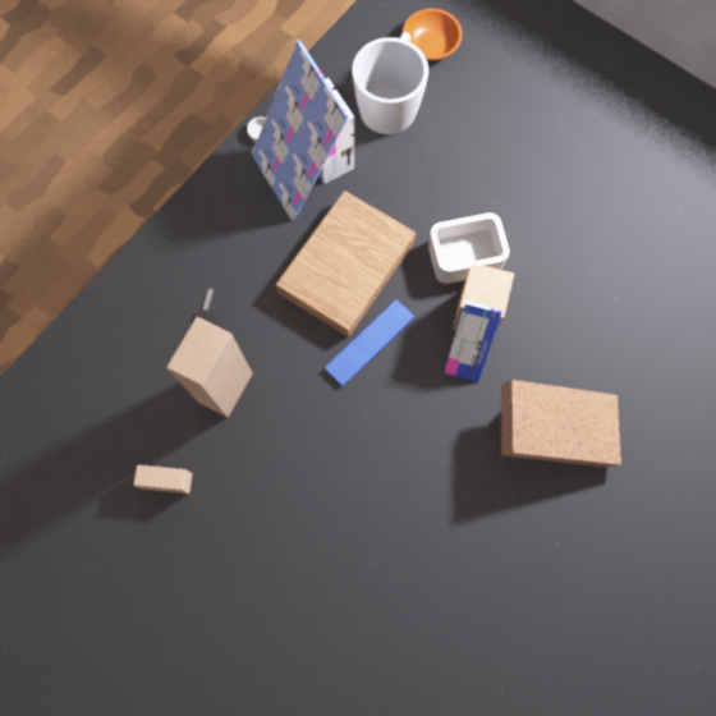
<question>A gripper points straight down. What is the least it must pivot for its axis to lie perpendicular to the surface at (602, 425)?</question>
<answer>~21°</answer>
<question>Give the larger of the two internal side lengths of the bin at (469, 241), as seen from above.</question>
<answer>~7.9 centimeters</answer>
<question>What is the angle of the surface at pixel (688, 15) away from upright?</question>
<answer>~0°</answer>
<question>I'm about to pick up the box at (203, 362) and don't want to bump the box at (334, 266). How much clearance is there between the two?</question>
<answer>~10.7 centimeters</answer>
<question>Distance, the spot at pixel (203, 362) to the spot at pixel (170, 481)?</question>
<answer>~17.9 centimeters</answer>
